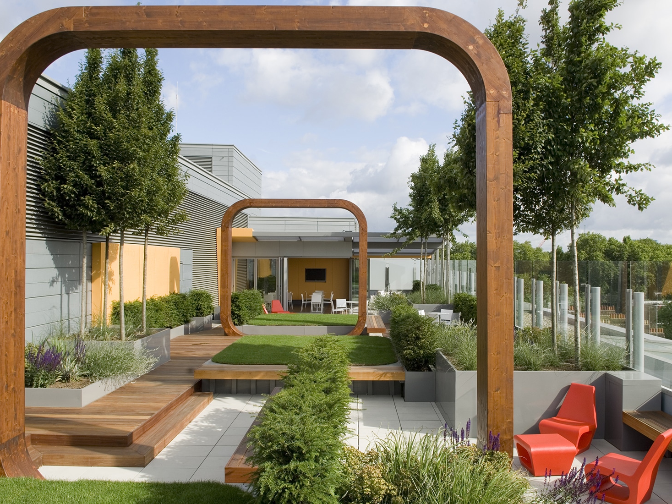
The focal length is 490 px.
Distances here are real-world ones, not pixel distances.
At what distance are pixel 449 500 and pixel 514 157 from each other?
5.08 meters

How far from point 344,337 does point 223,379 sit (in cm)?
377

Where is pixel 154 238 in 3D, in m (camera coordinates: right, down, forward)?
(-4.80, -0.34, 12.97)

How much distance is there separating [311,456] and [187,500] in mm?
1413

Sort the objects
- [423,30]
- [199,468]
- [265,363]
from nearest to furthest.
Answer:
[423,30]
[199,468]
[265,363]

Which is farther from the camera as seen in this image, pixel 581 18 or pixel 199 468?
pixel 581 18

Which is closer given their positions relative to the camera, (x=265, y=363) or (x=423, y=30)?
(x=423, y=30)

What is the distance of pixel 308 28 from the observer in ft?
12.4

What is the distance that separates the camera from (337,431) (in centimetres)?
367

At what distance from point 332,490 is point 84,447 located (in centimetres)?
351

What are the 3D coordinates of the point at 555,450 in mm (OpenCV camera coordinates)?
(2133, 1927, 4741)

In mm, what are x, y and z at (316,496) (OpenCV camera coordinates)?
(-119, 1508, 3020)

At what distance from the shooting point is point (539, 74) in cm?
677

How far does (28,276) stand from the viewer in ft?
24.6

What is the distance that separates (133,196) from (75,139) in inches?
50.8

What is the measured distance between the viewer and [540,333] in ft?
25.8

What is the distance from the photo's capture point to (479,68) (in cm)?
379

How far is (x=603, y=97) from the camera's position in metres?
6.61

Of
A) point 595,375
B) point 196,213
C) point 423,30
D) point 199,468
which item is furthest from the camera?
point 196,213

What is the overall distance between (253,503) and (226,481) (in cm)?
118

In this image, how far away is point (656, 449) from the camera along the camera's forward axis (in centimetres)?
399

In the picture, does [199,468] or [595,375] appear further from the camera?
[595,375]

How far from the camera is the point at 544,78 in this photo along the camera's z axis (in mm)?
6617
